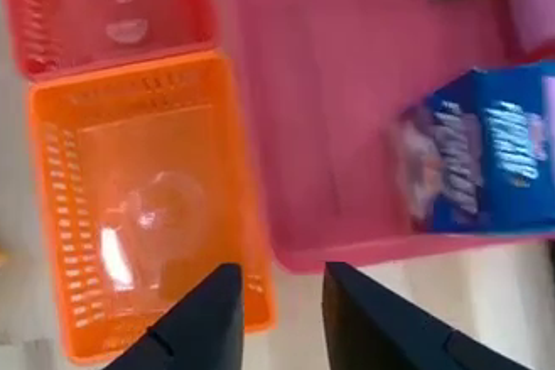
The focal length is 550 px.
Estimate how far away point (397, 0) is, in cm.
36.0
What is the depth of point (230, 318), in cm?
8.0
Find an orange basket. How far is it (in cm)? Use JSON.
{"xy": [137, 132], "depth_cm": 34.9}
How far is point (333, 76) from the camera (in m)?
0.356
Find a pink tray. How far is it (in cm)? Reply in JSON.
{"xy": [343, 41], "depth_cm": 35.8}
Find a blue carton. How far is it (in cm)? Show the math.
Pixel: (490, 169)
Edge pixels: (479, 69), (498, 233)
Span in pixels = √((498 - 479)² + (233 - 69)²) = 165 px
Actual span ≈ 6.9 cm
Depth = focal length · actual span / span in pixels = 550 · 6.9 / 165 = 23.0 cm
